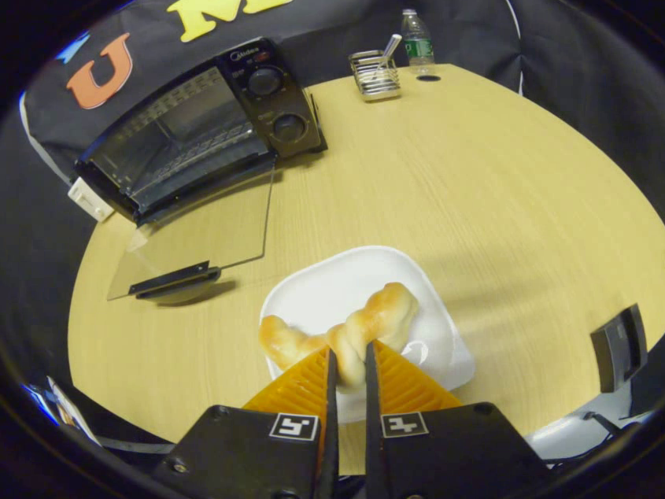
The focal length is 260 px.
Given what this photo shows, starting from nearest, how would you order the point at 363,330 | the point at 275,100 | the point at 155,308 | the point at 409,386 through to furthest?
the point at 409,386 < the point at 363,330 < the point at 275,100 < the point at 155,308

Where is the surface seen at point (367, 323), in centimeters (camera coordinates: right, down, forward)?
(2.0, 5.0, 14.3)

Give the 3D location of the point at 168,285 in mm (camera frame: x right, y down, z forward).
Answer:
(-159, 39, 202)

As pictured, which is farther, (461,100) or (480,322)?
(461,100)

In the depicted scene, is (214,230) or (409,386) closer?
(409,386)

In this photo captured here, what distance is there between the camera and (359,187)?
0.253 metres

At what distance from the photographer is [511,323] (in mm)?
141

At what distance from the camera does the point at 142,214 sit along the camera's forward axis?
31.2cm

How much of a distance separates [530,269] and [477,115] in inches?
10.88

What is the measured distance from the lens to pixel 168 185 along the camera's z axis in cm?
31.5

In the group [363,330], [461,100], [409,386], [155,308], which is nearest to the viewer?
[409,386]

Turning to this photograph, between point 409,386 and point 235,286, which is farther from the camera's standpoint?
point 235,286

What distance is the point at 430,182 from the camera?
231 mm

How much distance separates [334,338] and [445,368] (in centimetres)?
8.0

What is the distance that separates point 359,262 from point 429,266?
5.7 cm

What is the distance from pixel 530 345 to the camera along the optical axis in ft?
0.417

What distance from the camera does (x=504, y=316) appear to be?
14.7 cm

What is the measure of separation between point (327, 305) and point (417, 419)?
13.5 cm

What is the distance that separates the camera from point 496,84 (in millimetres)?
316

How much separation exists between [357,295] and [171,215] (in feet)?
1.082

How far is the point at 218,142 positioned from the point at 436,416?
353 mm

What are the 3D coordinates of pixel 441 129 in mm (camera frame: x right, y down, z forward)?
(141, -181, 273)

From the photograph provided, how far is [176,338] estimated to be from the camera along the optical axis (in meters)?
0.218
